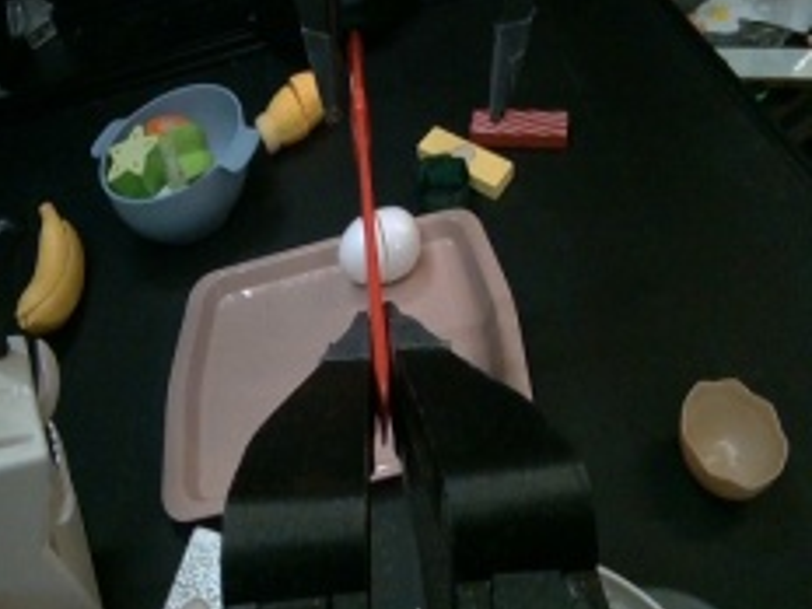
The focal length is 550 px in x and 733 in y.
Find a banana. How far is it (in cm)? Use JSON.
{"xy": [54, 288], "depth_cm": 42.6}
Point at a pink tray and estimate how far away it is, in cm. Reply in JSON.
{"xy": [250, 334], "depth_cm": 39.7}
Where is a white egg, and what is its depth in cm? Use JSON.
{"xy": [397, 232], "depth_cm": 38.3}
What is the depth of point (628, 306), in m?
0.357
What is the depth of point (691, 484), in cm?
28.6
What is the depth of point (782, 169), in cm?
39.8
